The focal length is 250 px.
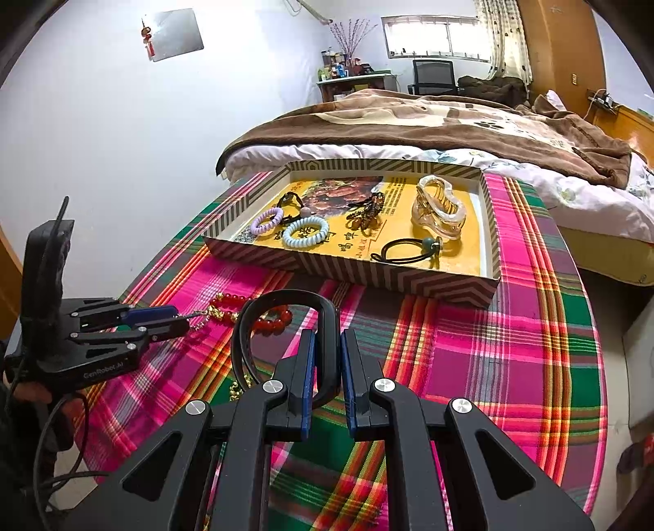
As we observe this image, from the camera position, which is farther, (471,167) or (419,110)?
(419,110)

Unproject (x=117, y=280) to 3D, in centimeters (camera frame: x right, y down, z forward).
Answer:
(-111.3, 3.3, 100.9)

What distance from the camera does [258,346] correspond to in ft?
0.656

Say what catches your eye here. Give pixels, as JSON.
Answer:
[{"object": "black headband", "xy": [285, 310]}]

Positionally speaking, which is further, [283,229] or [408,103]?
[408,103]

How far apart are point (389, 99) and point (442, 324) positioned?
1.396 meters

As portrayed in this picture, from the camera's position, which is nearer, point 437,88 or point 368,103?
point 368,103

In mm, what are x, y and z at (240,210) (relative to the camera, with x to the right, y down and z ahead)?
(-123, -94, 346)

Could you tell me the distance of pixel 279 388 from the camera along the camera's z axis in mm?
75

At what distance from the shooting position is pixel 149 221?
44.63 inches

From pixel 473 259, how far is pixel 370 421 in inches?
8.32

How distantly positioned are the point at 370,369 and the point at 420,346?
103mm

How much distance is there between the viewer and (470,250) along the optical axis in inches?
8.93

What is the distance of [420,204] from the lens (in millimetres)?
255

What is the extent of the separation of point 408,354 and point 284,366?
0.366ft

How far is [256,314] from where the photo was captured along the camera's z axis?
0.136 meters

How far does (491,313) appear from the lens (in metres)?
0.173

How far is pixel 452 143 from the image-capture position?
1.937 ft
